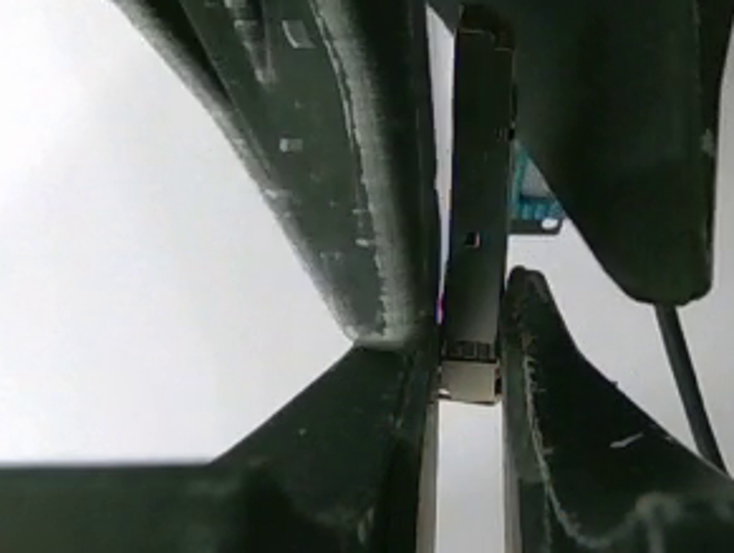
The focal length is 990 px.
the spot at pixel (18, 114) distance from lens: 24 inches
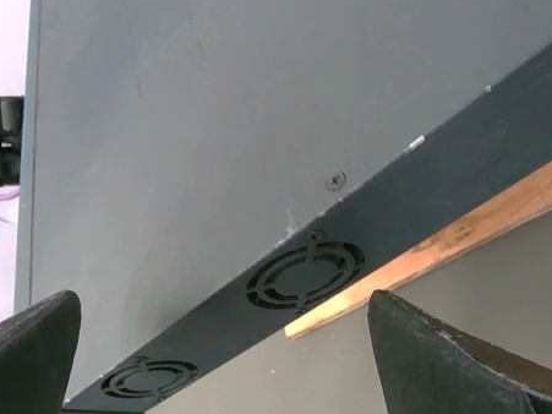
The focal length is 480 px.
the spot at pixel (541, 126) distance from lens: 5 inches
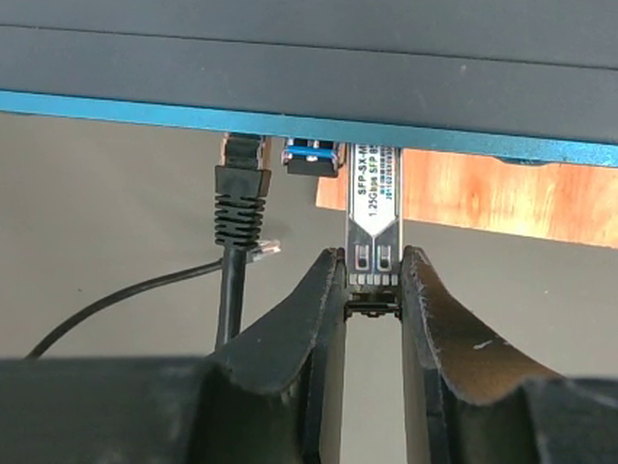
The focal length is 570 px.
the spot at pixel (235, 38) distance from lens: 5 inches
